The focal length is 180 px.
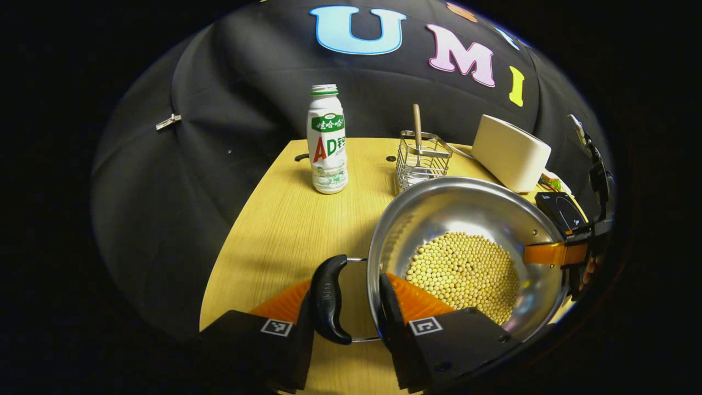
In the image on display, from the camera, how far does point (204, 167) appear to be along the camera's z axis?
431mm

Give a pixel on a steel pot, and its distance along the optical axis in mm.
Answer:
(466,203), 211 mm

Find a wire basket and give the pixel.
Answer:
[422, 162]

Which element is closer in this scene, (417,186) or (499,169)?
(417,186)

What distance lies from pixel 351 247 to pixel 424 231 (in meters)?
0.095

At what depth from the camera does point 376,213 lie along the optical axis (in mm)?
265

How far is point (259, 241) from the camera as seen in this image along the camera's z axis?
0.688ft

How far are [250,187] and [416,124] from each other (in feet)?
2.023

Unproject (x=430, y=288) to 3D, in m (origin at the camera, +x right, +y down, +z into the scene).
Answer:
(0.083, 0.109, 0.160)

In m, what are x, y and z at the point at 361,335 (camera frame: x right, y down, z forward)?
(0.007, 0.147, 0.124)

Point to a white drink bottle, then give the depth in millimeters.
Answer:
(327, 145), 232 millimeters

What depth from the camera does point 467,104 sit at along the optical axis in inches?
20.09

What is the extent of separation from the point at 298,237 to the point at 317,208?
0.065 metres

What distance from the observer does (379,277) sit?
0.125 meters

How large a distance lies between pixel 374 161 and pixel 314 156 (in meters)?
0.184

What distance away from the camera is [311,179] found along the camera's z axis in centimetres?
33.0

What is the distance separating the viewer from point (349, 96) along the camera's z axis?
18.94 inches

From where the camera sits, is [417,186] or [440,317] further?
[417,186]

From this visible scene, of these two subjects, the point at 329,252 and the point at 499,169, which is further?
the point at 499,169

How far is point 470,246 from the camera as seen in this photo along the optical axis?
0.662ft
